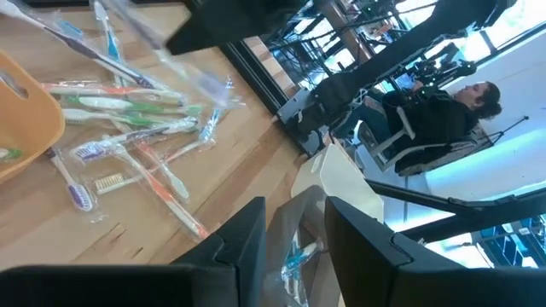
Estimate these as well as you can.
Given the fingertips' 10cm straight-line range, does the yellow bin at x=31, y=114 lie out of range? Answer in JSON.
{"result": true}
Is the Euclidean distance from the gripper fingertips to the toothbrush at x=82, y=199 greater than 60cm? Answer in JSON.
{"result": false}
